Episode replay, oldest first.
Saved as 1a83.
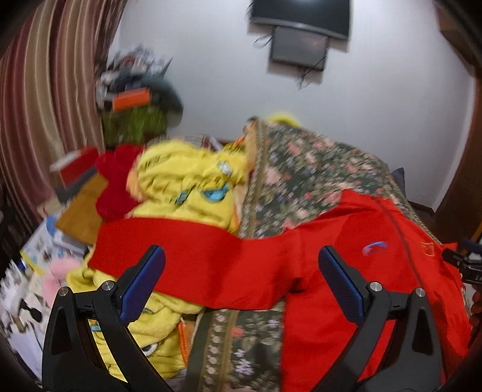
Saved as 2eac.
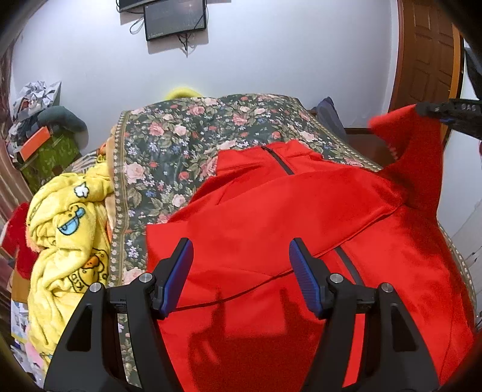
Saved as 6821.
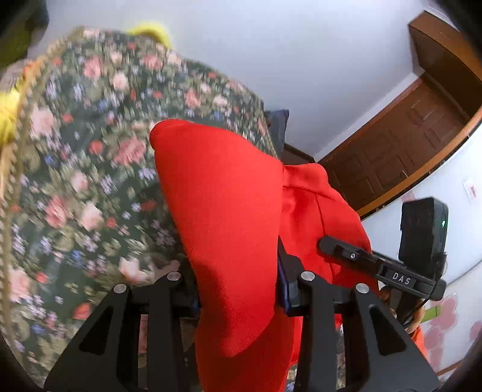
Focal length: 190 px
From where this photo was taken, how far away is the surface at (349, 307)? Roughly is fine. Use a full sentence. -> In this image, the depth of the surface at (349, 307) is roughly 6 centimeters.
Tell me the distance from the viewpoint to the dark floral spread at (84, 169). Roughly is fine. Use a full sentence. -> Measured from the camera, the dark floral spread at (84, 169) is 23 centimeters away.
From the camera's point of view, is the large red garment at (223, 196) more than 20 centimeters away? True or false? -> False
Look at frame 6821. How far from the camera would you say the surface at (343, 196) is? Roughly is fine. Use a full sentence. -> The picture puts the surface at (343, 196) at a depth of 175 centimeters.
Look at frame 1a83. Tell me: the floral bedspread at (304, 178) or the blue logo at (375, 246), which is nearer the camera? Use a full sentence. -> In the comparison between the floral bedspread at (304, 178) and the blue logo at (375, 246), the closer to the camera is the blue logo.
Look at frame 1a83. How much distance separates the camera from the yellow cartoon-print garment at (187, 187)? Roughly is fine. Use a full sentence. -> The yellow cartoon-print garment at (187, 187) lies at roughly 37 centimeters from the camera.
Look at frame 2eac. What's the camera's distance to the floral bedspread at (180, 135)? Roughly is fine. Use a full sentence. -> The floral bedspread at (180, 135) appears at a camera distance of 47 centimeters.
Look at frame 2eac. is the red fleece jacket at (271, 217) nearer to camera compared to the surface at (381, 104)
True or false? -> True
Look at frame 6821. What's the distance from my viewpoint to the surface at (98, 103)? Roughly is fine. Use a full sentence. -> The camera sees the surface at (98, 103) at a depth of 23 centimeters.
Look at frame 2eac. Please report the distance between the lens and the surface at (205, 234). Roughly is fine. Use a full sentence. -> The surface at (205, 234) has a depth from the camera of 28 centimeters.
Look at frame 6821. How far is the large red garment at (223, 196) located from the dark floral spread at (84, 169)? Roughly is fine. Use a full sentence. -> The actual distance between the large red garment at (223, 196) and the dark floral spread at (84, 169) is close to 29 centimeters.
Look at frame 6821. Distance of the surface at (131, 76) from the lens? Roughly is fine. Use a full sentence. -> Seen from the camera, the surface at (131, 76) lies at a depth of 28 centimeters.
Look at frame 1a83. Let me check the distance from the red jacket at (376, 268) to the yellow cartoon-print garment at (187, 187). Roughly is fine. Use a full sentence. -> In the real scene, the red jacket at (376, 268) and the yellow cartoon-print garment at (187, 187) are separated by 41 centimeters, point to point.
